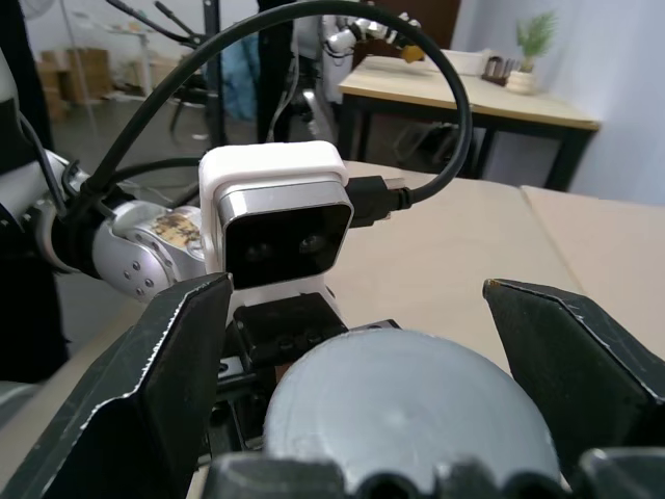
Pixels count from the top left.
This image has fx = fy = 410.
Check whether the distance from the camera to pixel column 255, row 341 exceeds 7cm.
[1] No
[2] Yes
[2]

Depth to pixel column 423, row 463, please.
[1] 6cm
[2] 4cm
[1]

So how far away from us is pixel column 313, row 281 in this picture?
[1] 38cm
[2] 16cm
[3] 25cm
[2]

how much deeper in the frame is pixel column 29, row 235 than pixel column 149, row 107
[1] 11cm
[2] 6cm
[1]

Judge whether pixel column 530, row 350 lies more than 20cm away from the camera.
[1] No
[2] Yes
[1]

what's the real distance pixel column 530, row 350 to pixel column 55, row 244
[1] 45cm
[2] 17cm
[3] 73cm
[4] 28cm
[4]

